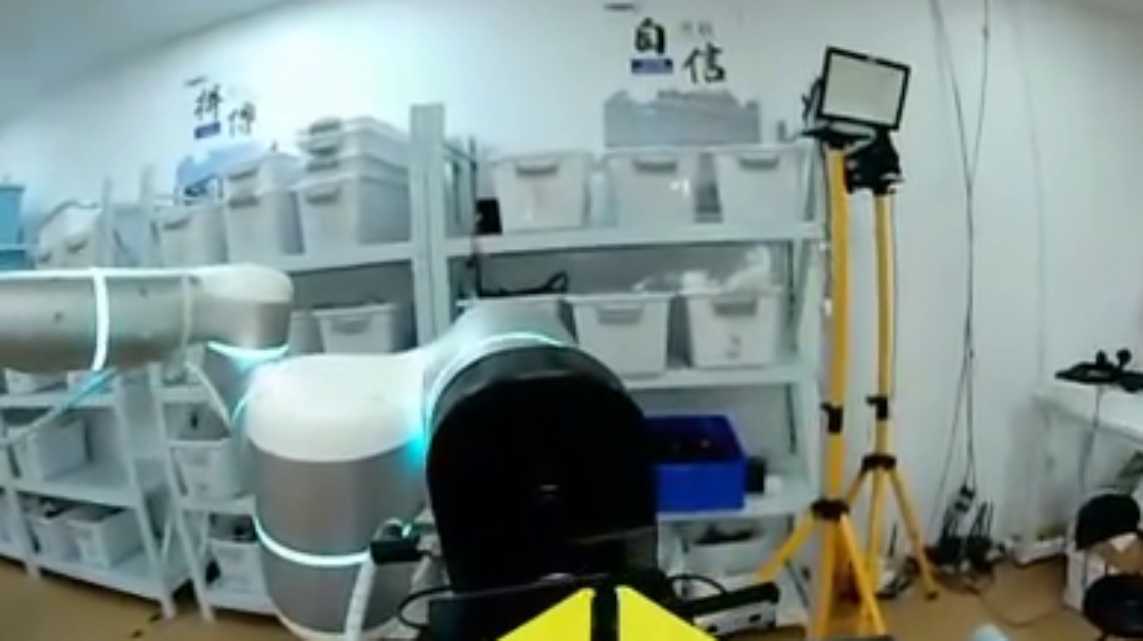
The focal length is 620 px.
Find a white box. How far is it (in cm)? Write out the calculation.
Pixel: (542, 186)
Edges: (499, 193), (587, 189)
Apparent span = √((587 − 499)² + (193 − 189)²) = 88 px
Actual span ≈ 25.7 cm
Distance from the camera = focal length × actual span / apparent span = 620 × 25.7 / 88 = 181.1 cm
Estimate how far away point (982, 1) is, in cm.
207.2
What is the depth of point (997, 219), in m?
2.21
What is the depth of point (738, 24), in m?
2.14
